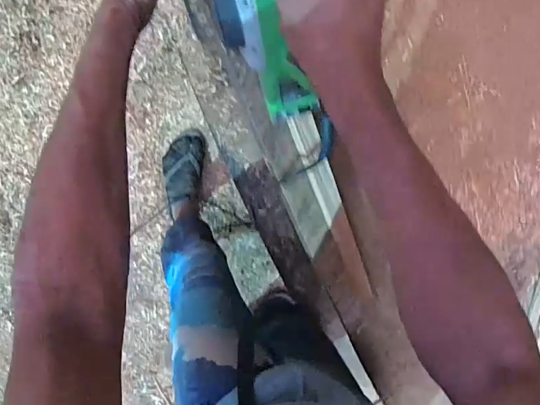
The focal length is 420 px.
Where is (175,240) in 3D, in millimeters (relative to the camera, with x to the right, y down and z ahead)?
(-206, 82, 882)

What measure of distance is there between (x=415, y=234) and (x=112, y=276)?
0.22 metres

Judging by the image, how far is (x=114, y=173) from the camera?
316 millimetres

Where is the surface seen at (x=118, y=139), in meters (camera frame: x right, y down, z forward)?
(-0.126, -0.049, 0.324)

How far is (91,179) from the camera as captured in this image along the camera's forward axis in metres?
0.29

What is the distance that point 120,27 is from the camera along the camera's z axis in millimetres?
313

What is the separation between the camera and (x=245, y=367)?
0.58m

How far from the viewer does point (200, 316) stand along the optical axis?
0.65m

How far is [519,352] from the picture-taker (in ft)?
0.83

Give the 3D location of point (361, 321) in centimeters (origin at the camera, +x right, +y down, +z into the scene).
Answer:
(12.9, 17.5, 58.2)

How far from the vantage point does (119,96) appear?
0.33 meters

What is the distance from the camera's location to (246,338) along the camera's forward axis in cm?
62.6

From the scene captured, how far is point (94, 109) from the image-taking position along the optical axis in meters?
0.30

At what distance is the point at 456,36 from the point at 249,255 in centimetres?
93.8

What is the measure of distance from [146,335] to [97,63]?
114.9 cm
